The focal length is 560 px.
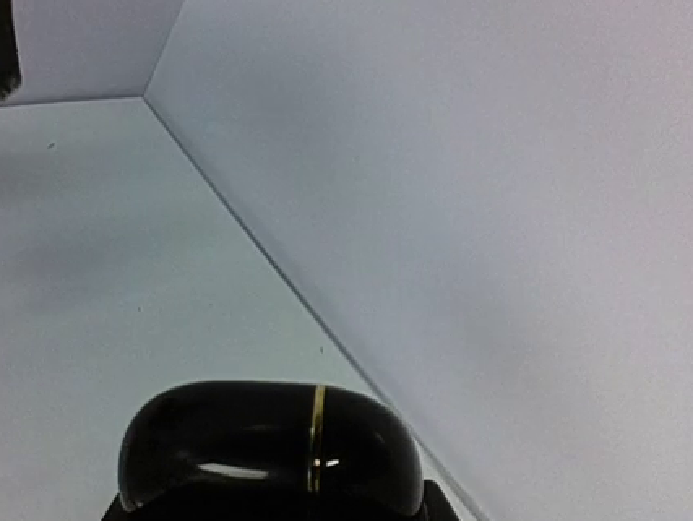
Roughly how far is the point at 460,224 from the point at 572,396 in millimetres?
220

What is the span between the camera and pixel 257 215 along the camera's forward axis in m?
0.750

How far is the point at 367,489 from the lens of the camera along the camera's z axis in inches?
2.70

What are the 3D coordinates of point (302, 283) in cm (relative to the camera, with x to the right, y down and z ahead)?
(-5.8, 3.0, 73.4)

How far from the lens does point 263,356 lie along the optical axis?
61.8cm

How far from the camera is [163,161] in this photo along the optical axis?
2.434ft

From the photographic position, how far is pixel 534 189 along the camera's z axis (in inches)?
20.59

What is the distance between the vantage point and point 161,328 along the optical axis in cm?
56.1

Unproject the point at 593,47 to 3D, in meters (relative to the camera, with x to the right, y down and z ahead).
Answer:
(0.229, -0.189, 0.452)

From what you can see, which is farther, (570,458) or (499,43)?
(570,458)

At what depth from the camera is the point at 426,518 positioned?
0.243 feet

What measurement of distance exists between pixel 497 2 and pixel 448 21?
0.187 ft

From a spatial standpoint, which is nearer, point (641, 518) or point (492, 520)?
point (641, 518)

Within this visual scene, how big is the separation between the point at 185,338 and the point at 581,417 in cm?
43.1

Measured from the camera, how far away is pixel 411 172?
60.0 centimetres

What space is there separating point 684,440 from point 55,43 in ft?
2.866

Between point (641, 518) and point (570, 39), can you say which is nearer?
point (570, 39)
